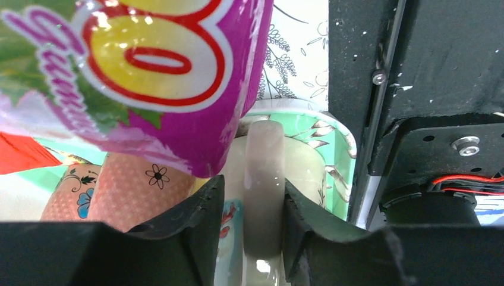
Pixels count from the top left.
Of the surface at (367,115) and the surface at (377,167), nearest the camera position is the surface at (367,115).
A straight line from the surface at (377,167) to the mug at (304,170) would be 73 mm long.
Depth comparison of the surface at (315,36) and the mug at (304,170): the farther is the mug at (304,170).
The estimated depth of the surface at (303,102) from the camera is 140 mm.
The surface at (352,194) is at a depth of 249 mm.
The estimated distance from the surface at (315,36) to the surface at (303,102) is 35 mm.
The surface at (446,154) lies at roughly 176 mm from the camera.
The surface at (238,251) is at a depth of 126 mm.
